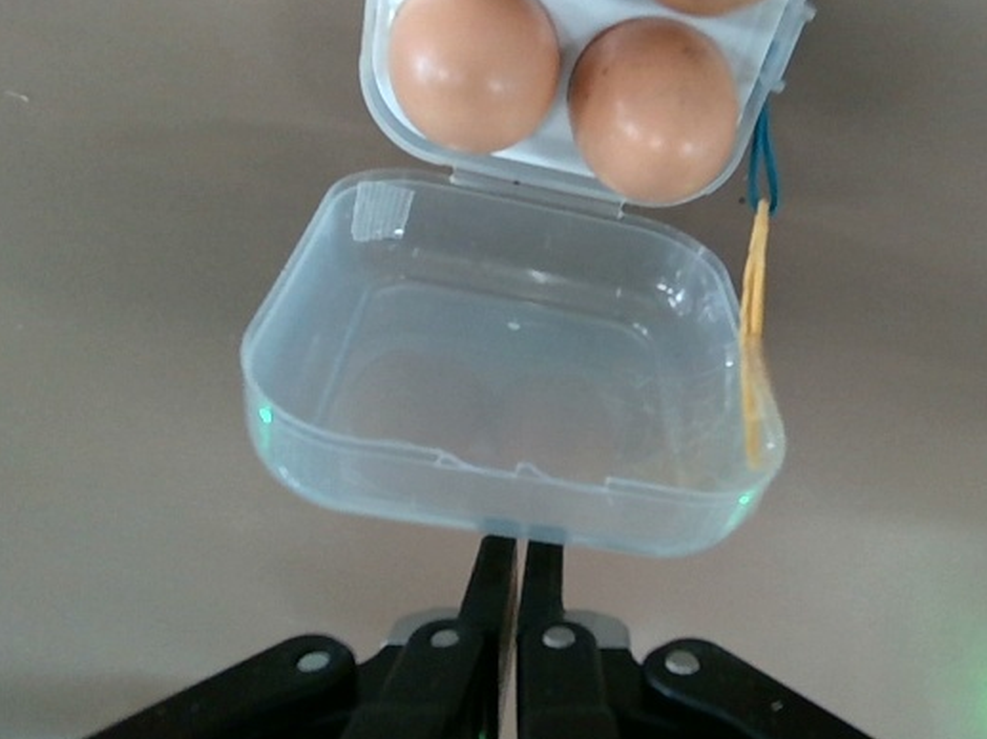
1. Looking at the picture, what's the actual width of the egg in cm?
4.2
2. Depth check: which is nearer the camera, the lid or the egg?
egg
3. From this vantage point, how far off is the box in cm?
17.8
